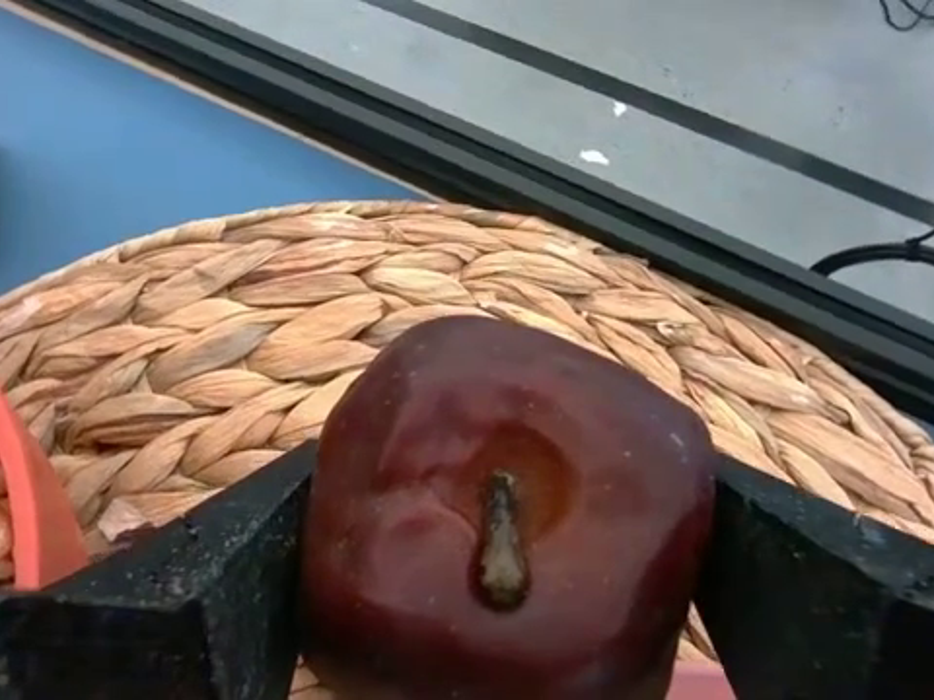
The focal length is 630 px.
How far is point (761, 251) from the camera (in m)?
0.197
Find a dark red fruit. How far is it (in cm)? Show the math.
Position in the image: (508, 516)
Opposite edges: (308, 508), (711, 508)
Apparent size = 711 - 308 = 403 px
Real size: about 5.3 cm
Distance = focal length * real size / apparent size = 630 * 5.3 / 403 = 8.3 cm
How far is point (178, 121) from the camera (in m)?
0.229
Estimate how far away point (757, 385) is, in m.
0.180
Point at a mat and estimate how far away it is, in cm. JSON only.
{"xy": [292, 333], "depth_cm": 18.0}
